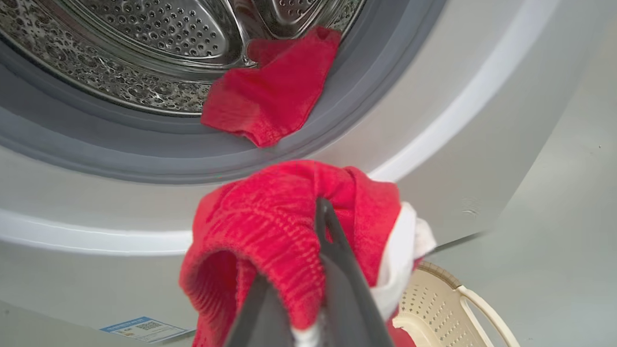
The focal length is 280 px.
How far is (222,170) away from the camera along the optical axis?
0.25m

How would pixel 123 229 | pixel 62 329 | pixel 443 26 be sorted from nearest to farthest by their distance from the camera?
1. pixel 443 26
2. pixel 123 229
3. pixel 62 329

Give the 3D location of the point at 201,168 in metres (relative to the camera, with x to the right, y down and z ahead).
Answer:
(-0.091, -0.003, 0.244)

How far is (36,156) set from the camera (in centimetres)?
19.9

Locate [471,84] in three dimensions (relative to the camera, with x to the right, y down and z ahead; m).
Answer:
(0.127, -0.070, 0.218)

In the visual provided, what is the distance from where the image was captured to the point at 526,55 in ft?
0.68

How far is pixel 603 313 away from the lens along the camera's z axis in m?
0.44

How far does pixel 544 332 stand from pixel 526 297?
2.19 inches

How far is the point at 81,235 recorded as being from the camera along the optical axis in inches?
9.84

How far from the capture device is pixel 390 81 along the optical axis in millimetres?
216

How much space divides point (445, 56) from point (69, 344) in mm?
552

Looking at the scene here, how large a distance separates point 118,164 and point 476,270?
0.54 m

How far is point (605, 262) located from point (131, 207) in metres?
0.79

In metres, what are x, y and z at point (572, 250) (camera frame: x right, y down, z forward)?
(0.512, 0.150, 0.517)

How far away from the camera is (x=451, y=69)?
0.689 feet

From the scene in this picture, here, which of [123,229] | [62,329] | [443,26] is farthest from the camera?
[62,329]

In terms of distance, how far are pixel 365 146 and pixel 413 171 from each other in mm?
68

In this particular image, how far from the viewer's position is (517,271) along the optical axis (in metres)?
0.48

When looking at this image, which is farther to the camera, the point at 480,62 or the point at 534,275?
the point at 534,275

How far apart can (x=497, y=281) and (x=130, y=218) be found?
1.810 feet

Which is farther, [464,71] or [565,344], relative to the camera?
[565,344]

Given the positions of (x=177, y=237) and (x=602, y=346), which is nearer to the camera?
(x=177, y=237)

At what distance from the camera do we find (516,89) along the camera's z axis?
232mm
